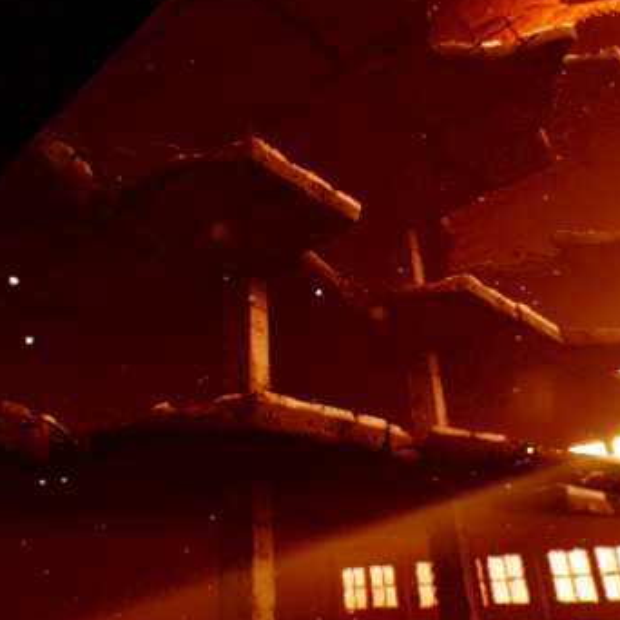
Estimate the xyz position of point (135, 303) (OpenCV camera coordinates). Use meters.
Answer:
(-2.87, -0.14, 9.52)

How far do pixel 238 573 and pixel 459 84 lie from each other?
8080 millimetres

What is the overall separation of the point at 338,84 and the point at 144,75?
122 inches

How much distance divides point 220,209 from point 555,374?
10644mm

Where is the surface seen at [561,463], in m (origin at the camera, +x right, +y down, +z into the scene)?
(2.72, 1.63, 6.39)

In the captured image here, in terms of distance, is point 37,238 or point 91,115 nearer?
point 37,238

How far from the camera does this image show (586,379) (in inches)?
593

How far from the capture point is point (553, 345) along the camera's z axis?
12.6 m

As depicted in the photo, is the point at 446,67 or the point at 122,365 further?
the point at 122,365

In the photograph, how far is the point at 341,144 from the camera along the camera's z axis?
34.9 ft

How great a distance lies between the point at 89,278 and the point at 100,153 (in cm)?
313

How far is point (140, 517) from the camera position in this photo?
412 inches

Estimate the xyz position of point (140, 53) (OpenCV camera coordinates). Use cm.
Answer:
(-259, -393, 862)

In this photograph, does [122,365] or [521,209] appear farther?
[521,209]

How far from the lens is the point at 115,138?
33.5 feet

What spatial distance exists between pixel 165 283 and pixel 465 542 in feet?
23.5

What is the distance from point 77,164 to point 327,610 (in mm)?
16420

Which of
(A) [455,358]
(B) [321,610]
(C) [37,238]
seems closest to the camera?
(C) [37,238]

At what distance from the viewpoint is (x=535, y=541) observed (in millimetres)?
19354

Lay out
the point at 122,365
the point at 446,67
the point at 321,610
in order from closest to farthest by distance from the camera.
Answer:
1. the point at 446,67
2. the point at 122,365
3. the point at 321,610

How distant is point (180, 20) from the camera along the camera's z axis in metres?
8.11

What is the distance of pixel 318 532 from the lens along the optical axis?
15878mm

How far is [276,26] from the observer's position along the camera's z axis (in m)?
8.29
